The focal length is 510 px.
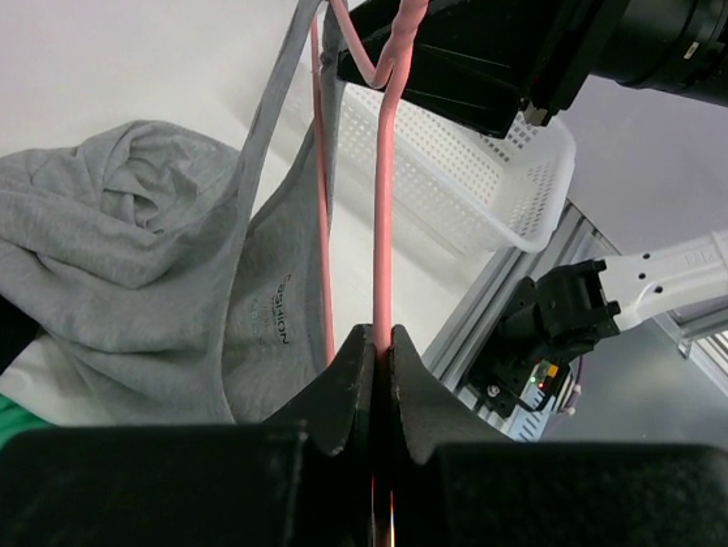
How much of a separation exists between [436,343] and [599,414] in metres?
0.258

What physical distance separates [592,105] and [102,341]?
68.2cm

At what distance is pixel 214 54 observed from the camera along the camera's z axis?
1.959ft

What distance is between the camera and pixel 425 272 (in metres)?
0.611

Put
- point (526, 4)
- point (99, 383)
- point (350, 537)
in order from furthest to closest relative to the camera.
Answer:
point (99, 383) → point (526, 4) → point (350, 537)

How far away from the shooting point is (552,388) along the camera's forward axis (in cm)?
60.6

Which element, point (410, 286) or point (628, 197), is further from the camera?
point (628, 197)

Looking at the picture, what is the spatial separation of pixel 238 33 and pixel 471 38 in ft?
1.674

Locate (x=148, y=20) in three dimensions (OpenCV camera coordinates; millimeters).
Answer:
(-242, -284, 571)

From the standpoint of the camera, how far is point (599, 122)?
28.30 inches

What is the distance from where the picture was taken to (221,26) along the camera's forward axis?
0.621 m

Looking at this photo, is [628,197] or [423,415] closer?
[423,415]

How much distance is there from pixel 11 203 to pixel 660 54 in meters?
0.409

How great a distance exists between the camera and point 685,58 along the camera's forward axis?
0.689 ft

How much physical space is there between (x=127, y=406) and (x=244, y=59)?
0.442 metres

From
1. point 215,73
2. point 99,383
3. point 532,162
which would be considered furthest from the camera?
point 532,162

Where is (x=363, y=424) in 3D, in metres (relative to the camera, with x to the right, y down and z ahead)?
(0.000, 0.023, 0.079)

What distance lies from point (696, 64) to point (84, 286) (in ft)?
1.255

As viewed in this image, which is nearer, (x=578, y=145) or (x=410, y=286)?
(x=410, y=286)

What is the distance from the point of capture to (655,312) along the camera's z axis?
48.2 centimetres

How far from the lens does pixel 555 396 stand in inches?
23.94

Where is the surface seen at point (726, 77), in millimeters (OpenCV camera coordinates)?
(158, -85, 216)

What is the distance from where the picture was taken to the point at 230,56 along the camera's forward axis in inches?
23.92
